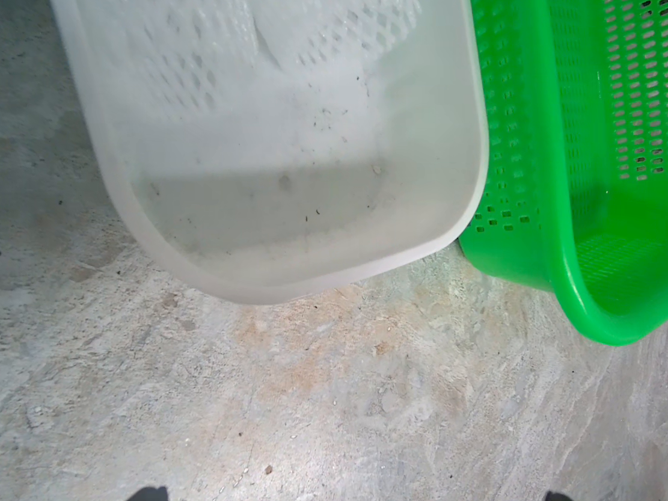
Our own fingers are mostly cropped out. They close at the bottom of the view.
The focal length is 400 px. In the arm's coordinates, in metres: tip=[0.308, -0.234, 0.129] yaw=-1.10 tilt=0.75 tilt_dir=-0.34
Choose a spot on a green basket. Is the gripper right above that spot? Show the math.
Green basket: pixel (615, 209)
Where the gripper would land: (224, 392)
Error right in the picture ≈ 0.342 m
Error up in the picture ≈ 0.108 m
Picture right, in the arm's axes = (cos(yaw), sin(yaw)) = (cos(-1.10), sin(-1.10)) = (0.454, -0.891)
Picture up, in the arm's axes = (-sin(yaw), cos(yaw)) = (0.891, 0.454)
Move = error right × picture right + error up × picture up = 0.342 × (0.454, -0.891) + 0.108 × (0.891, 0.454) = (0.251, -0.256) m
Target = tip + move = (0.308, -0.234) + (0.251, -0.256) = (0.559, -0.490) m
Distance to move = √(0.251² + (-0.256)²) = 0.359 m
Lined up (within 0.02 m)? 0.359 ≥ 0.02, so no
